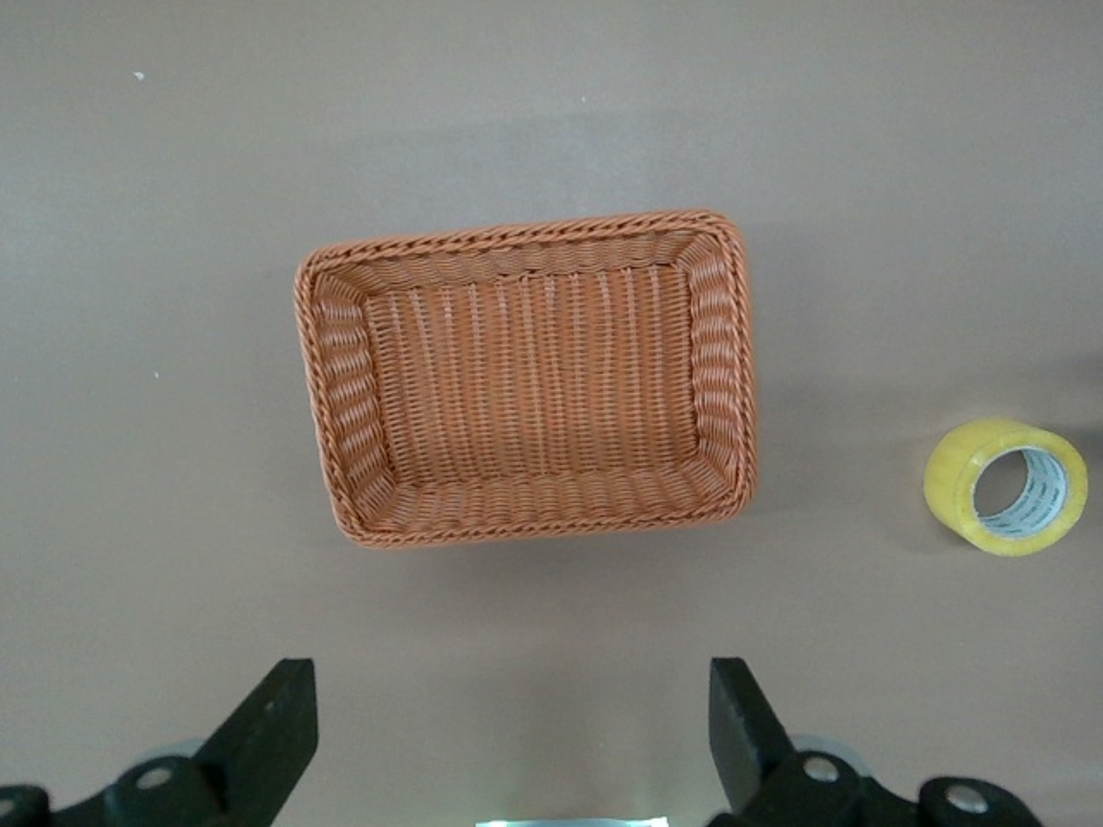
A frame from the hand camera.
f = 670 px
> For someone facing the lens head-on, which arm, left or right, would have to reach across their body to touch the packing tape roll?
Right.
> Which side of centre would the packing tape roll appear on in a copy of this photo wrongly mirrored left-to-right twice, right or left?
Right.
